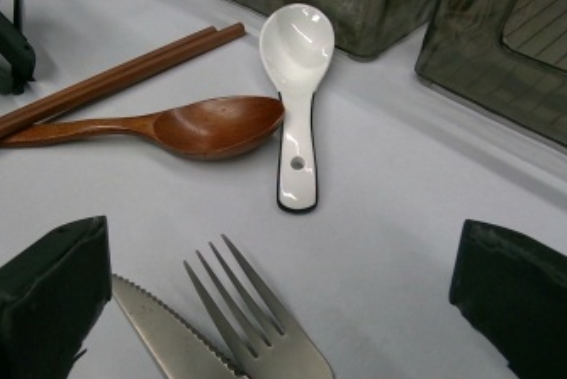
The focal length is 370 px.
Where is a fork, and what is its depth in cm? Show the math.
Position in the image: (279, 357)
Edges: (232, 352), (287, 311)
Span in the image = √((287 - 232)² + (352 - 311)²) = 69 px
Real span ≈ 2.3 cm
Distance = focal length × real span / span in the image = 370 × 2.3 / 69 = 12.3 cm
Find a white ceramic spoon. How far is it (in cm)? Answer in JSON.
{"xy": [296, 34], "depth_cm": 21.3}
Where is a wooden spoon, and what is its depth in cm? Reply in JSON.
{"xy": [214, 130], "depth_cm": 17.5}
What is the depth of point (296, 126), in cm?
17.5
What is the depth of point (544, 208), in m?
0.145
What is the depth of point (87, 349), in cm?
13.1
